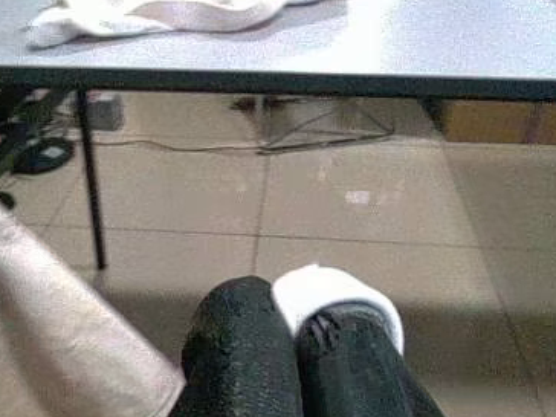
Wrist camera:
Give a pixel on a white cloth, and its distance along the optical axis in centimetres.
333,298, 8 centimetres
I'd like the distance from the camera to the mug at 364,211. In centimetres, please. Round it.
Not in frame
